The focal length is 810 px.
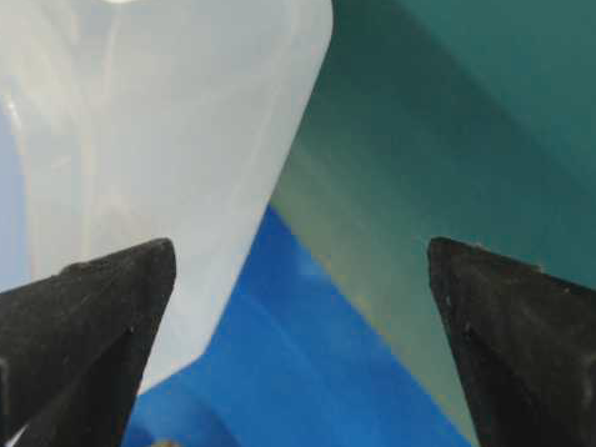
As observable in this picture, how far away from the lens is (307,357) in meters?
0.36

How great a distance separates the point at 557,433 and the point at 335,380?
9.65 inches

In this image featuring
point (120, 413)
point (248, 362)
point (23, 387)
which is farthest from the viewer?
point (248, 362)

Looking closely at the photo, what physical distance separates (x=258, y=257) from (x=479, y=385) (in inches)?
10.25

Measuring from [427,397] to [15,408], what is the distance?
0.943 ft

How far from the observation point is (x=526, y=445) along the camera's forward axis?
11.8 centimetres

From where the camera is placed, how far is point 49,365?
101 millimetres

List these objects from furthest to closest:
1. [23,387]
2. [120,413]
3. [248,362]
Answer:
1. [248,362]
2. [120,413]
3. [23,387]

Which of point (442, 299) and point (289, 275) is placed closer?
point (442, 299)

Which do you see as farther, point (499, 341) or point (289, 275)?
point (289, 275)

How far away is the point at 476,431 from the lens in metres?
0.13

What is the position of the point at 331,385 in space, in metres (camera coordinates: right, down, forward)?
(0.015, 0.071, 0.358)

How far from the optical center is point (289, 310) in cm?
37.2

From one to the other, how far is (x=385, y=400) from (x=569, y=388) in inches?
10.70

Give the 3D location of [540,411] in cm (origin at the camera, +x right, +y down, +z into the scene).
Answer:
(3.6, 2.8, 12.2)

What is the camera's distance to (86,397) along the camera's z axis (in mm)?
126

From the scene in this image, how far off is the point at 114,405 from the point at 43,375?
0.099 feet

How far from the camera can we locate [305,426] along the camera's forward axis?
0.35 metres

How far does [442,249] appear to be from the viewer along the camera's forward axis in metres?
0.14

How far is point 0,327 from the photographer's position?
10.0 centimetres

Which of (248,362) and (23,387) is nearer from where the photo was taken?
(23,387)

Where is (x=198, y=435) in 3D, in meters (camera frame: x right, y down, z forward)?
(-0.042, 0.089, 0.340)

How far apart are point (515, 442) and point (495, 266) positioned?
2.7cm
